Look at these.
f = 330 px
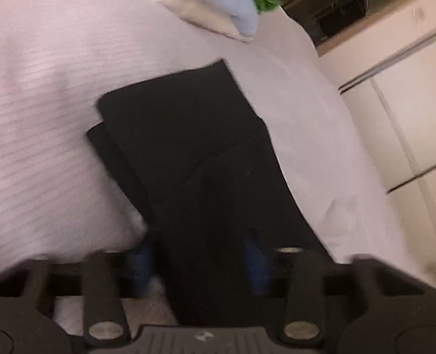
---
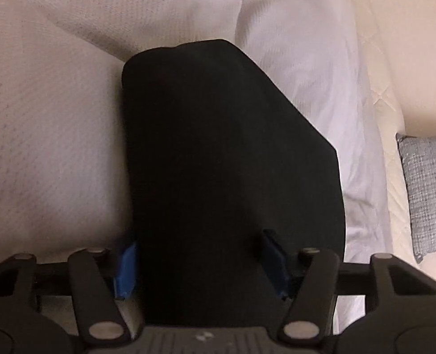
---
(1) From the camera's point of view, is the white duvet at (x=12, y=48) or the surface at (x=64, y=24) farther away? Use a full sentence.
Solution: Of the surface at (x=64, y=24) and the white duvet at (x=12, y=48), the one with the larger depth is the surface at (x=64, y=24).
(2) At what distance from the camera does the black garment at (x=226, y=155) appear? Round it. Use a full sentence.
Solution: The black garment at (x=226, y=155) appears at a camera distance of 6 inches.
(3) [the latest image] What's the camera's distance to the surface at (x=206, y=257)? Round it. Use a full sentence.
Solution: By my estimate, the surface at (x=206, y=257) is 5 inches from the camera.
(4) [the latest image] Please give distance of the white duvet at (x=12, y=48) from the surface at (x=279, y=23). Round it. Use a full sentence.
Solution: The actual distance between the white duvet at (x=12, y=48) and the surface at (x=279, y=23) is close to 12 inches.
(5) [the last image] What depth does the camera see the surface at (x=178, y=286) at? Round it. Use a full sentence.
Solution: The surface at (x=178, y=286) is at a depth of 5 inches.
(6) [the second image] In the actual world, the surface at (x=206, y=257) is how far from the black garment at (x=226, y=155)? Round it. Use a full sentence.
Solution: The estimated distance from the black garment at (x=226, y=155) to the surface at (x=206, y=257) is 2 inches.
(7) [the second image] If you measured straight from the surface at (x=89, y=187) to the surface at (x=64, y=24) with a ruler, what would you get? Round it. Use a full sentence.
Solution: The distance of the surface at (x=89, y=187) from the surface at (x=64, y=24) is about 3 inches.
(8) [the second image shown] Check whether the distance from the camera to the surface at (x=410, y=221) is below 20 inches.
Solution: no
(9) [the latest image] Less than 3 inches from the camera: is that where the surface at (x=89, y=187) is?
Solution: no
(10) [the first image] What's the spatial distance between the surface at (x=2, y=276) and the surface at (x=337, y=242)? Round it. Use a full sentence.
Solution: The Euclidean distance from the surface at (x=2, y=276) to the surface at (x=337, y=242) measures 17 inches.
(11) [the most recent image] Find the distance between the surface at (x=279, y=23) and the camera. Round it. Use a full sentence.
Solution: Along the camera's viewing axis, the surface at (x=279, y=23) is 13 inches out.
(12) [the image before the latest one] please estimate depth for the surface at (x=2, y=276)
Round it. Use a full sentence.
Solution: By my estimate, the surface at (x=2, y=276) is 3 inches from the camera.
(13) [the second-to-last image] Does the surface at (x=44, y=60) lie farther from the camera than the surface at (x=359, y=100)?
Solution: no
